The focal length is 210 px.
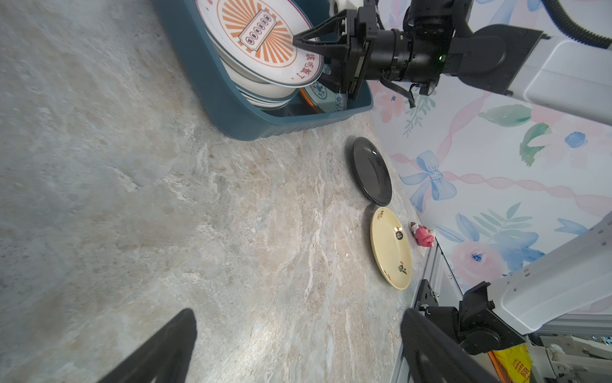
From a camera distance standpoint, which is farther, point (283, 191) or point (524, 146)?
point (524, 146)

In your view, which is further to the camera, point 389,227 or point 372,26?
point 389,227

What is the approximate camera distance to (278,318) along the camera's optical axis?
0.757ft

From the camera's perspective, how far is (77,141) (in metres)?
0.163

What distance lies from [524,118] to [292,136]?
0.537 metres

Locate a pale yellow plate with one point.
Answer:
(390,246)

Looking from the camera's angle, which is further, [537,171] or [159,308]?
[537,171]

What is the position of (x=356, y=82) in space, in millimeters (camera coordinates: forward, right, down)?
(302, 78, -149)

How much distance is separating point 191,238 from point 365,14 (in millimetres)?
308

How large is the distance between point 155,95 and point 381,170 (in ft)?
1.456

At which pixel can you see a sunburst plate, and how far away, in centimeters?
(258, 33), 27.4 centimeters

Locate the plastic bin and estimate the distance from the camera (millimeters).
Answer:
(232, 109), 206 millimeters

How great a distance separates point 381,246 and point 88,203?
424mm

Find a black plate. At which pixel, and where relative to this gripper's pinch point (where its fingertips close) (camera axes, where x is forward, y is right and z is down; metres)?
(370, 172), offset (0.379, 0.154, -0.097)

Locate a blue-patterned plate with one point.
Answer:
[319, 96]

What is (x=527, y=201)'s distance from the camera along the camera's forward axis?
0.518 meters

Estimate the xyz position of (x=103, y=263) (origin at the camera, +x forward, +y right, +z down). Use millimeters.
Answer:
(153, -142, 45)

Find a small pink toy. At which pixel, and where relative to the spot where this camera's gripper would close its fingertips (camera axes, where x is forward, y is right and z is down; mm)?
(422, 234), offset (438, 302, 40)

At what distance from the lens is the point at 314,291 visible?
277mm

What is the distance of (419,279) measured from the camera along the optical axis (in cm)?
50.5

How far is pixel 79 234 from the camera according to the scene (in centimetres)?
14.9

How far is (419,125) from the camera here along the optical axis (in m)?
0.598

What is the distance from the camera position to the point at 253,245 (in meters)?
0.237
